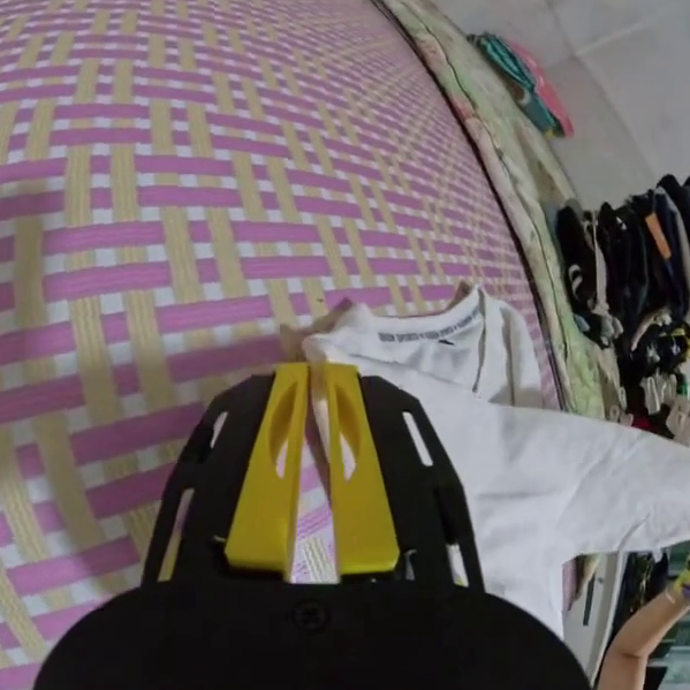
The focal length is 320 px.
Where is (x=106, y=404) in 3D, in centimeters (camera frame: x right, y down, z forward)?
(-8.9, 2.1, 10.0)

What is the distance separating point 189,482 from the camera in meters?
0.072

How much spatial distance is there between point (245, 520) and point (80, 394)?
0.084 meters

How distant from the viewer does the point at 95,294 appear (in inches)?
4.12

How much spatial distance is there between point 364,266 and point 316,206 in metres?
0.050

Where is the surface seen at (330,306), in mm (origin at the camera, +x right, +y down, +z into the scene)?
(-8, -22, 184)

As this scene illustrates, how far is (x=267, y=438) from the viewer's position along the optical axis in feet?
0.285

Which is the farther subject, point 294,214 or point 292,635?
point 294,214

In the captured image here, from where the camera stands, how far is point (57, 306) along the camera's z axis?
0.094 m

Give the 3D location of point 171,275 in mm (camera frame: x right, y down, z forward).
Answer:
(-75, -31, 128)

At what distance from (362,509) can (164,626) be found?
0.161 ft

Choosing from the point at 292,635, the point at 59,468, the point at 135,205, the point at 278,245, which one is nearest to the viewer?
the point at 292,635

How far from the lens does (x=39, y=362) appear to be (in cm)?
8.6

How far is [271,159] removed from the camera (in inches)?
7.10

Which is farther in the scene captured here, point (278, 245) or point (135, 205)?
point (278, 245)

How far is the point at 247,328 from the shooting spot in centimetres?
14.7

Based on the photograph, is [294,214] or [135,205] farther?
[294,214]

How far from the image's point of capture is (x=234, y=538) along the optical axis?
0.197 feet

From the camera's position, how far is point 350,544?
2.43 inches

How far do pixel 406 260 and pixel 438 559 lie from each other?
0.707 feet

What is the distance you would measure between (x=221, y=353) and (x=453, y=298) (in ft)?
0.682

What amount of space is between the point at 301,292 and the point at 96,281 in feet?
0.331

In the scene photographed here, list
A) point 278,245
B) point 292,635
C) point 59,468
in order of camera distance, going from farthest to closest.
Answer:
point 278,245
point 59,468
point 292,635
